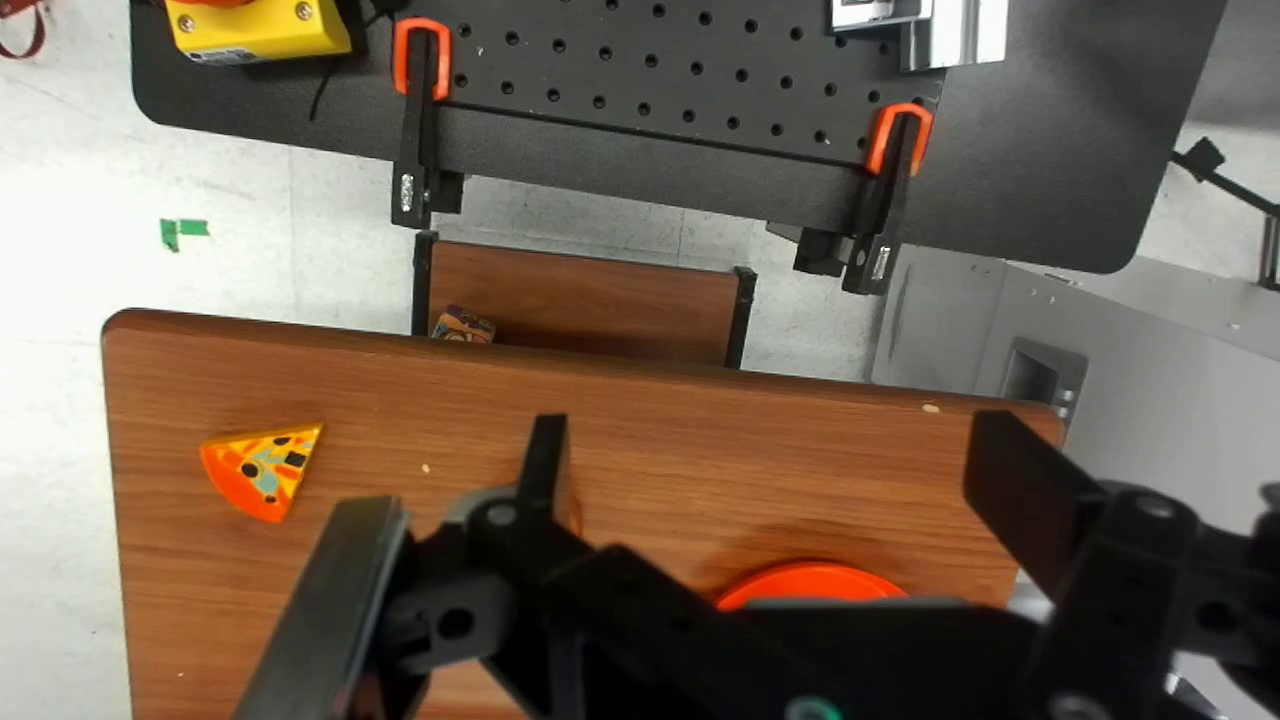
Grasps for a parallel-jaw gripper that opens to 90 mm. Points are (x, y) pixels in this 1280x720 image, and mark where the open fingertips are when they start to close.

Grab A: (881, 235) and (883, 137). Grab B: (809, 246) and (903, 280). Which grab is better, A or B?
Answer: B

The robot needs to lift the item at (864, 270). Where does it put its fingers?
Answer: [[828, 189], [925, 225]]

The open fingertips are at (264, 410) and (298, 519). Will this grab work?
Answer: Yes

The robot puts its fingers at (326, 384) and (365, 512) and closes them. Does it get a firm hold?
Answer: No

